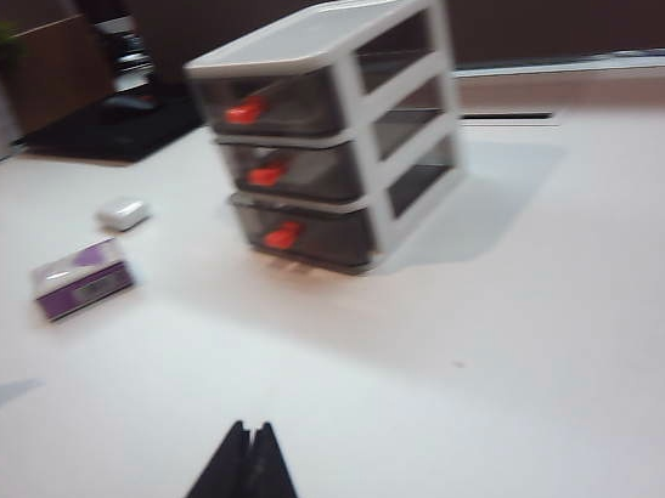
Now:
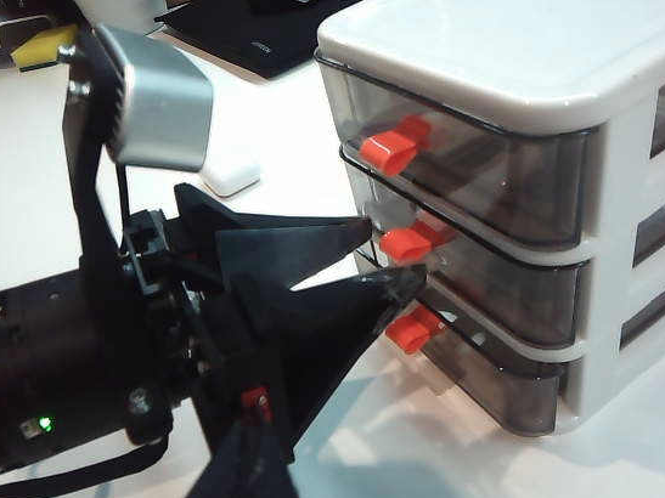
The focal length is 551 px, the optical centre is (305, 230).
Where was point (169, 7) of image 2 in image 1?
[26, 132]
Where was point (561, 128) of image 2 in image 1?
[317, 67]
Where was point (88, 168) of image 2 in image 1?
moved
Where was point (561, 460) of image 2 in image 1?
[378, 277]
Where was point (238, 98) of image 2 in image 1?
[112, 178]
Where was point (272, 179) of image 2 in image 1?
[159, 213]
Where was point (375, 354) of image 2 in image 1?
[262, 271]
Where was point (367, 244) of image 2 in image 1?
[242, 199]
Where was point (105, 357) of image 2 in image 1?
moved
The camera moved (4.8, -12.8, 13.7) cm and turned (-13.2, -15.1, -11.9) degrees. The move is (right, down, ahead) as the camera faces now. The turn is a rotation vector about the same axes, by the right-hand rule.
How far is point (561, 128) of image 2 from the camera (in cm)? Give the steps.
Match in image 1: (317, 67)
Lens distortion: small
With the camera's turn undone = (317, 67) rotated by (13.2, 15.1, 11.9) degrees = (530, -73)
Shift in y = -73 - 128 = -201 px
Pixels from centre = -73 - 230 = -303 px
Depth = (focal length * move down - pixels from centre * move ahead) / shift = (551 * (-12.8) - (-303) * 13.7) / (-201) = (-7052.8 - (-4151.1)) / (-201) = -2901.7 / (-201) = 14.4 cm
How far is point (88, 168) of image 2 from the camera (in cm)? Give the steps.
Match in image 1: it moved, so can't triangulate
Depth ~ 13.7 cm
